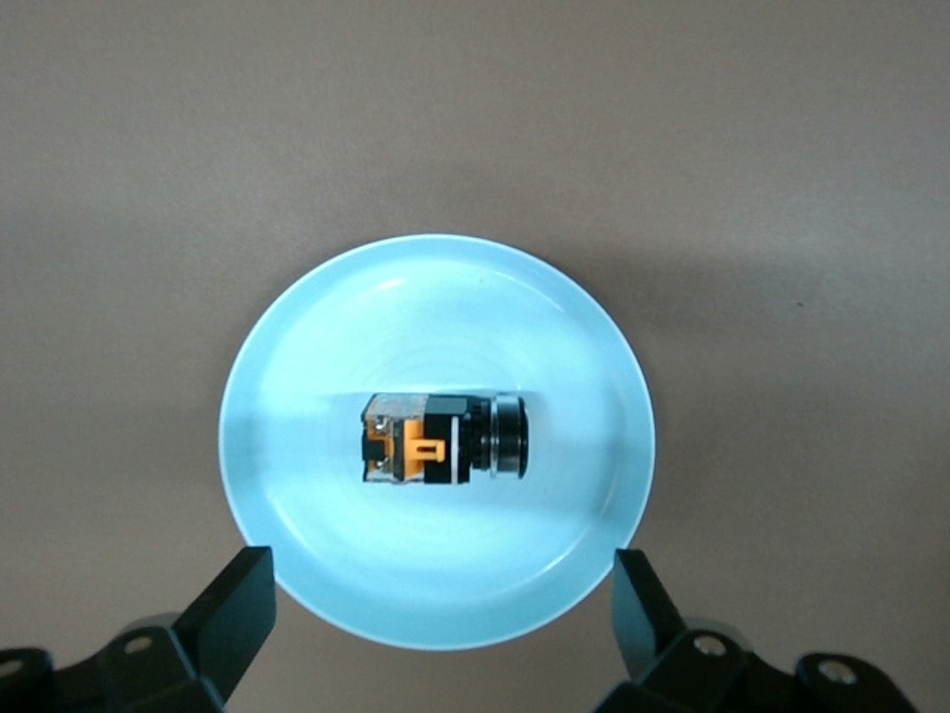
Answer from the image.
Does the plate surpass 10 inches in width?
no
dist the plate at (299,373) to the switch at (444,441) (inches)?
~2.9 inches
